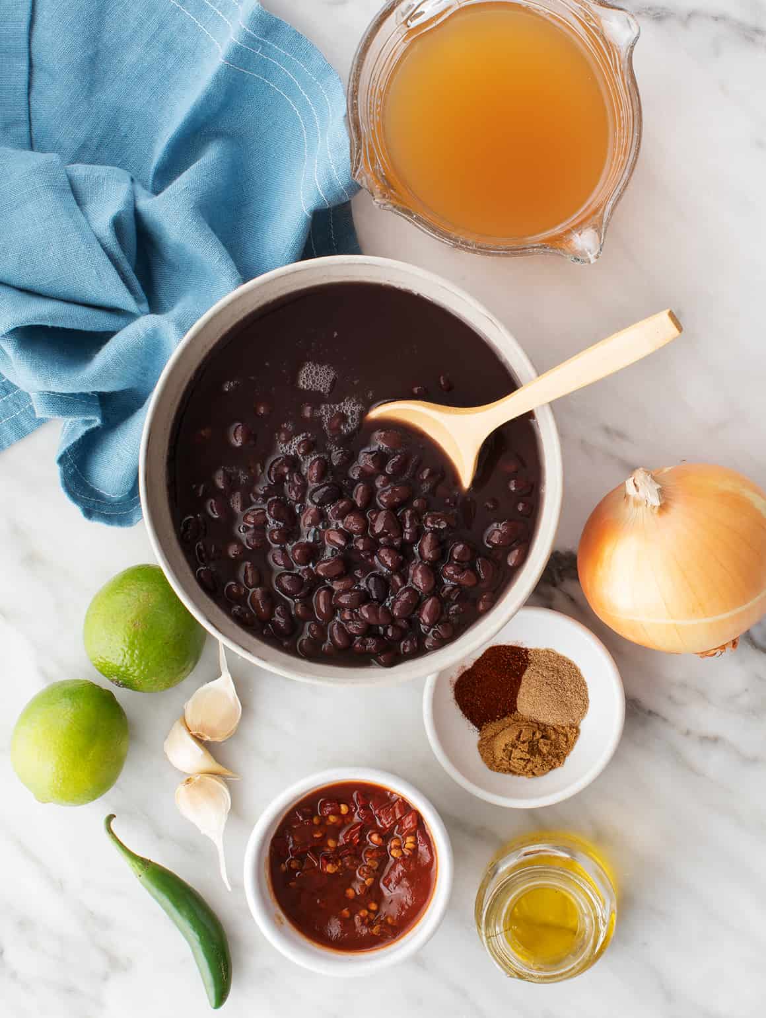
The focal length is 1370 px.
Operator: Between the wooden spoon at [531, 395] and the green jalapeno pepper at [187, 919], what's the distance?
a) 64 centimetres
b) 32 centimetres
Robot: b
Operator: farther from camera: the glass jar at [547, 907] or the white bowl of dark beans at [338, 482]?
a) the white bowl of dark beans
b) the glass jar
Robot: b
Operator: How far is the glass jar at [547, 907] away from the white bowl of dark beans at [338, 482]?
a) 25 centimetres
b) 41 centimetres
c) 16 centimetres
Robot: a
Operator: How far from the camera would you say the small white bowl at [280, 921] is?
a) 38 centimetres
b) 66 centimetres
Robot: b
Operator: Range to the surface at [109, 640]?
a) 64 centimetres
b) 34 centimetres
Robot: a
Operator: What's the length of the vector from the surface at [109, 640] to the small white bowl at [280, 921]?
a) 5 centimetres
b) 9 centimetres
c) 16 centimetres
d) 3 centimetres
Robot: c
